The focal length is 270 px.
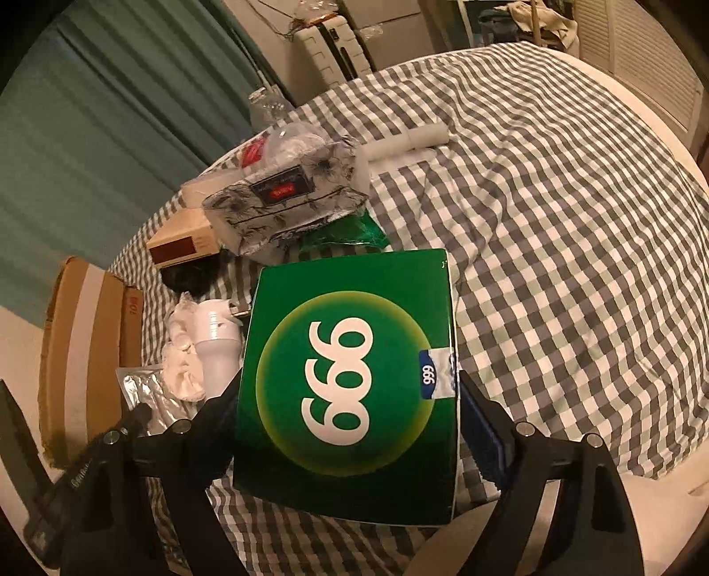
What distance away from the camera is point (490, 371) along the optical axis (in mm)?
147

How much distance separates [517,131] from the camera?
18.4 cm

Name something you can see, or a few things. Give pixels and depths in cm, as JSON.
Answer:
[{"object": "white roll", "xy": [421, 138], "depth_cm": 21.7}, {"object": "checkered cloth", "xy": [576, 266], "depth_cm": 14.1}, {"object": "floral tissue pack", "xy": [288, 195], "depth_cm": 17.0}]

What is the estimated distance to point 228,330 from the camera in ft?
0.66

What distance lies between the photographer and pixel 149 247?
0.20 metres

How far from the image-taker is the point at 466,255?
0.546 ft

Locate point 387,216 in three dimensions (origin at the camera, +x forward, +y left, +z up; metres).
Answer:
(0.212, -0.026, 0.065)

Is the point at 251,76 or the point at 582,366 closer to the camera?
the point at 582,366

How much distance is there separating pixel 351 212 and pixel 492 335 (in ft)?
0.40

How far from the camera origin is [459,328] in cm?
16.3

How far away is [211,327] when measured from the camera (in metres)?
0.20

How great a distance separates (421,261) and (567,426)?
13.0 centimetres

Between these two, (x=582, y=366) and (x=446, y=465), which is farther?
(x=582, y=366)

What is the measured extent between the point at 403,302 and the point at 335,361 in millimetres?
31

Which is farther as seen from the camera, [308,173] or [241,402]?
[308,173]

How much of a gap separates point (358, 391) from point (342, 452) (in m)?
0.02

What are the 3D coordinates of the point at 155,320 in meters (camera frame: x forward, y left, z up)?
(0.294, 0.265, -0.030)

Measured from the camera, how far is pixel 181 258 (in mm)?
219
